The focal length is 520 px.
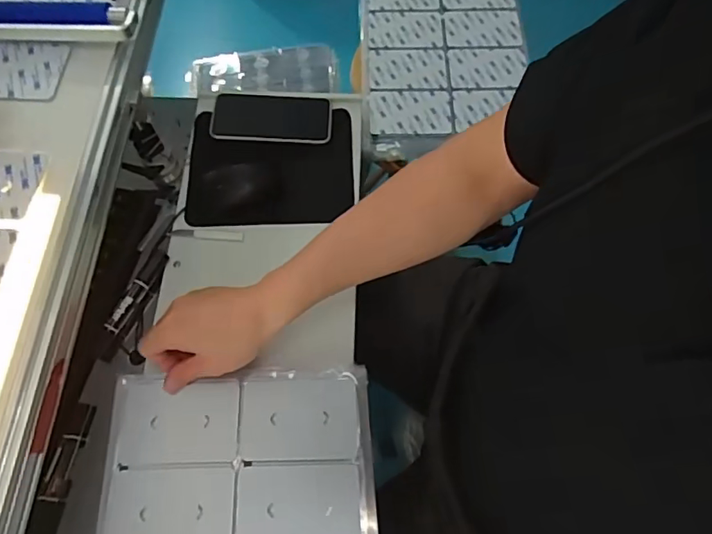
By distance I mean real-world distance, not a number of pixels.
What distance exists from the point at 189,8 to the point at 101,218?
127.0 centimetres

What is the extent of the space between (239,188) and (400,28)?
38.0 cm

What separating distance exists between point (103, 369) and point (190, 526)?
0.202 meters

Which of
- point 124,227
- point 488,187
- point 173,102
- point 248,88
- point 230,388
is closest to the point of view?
point 488,187

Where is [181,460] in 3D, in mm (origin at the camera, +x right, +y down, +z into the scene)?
(-171, 189, 504)

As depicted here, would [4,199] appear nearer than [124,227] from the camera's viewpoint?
Yes

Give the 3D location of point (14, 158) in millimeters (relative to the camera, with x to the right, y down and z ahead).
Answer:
(-339, -107, 496)

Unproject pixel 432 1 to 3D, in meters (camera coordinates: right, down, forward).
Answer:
(0.123, -0.431, 0.829)

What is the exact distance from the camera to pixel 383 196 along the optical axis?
0.490 metres

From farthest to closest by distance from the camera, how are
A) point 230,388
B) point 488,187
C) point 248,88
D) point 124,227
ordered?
point 248,88, point 124,227, point 230,388, point 488,187

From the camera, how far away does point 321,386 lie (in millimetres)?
539

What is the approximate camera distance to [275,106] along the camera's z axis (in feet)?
2.312

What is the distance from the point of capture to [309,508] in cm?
49.5

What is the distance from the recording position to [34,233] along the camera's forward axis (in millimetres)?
467

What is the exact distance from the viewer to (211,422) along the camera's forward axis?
51.6 centimetres

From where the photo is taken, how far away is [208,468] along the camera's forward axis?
50.3cm

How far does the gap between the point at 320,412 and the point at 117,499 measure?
0.684 ft

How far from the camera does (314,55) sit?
45.13 inches

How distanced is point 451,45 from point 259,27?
41.52 inches

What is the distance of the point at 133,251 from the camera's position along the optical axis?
0.622 metres

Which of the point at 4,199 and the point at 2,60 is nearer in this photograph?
the point at 4,199

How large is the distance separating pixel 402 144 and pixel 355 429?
398 mm

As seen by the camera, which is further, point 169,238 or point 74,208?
point 169,238
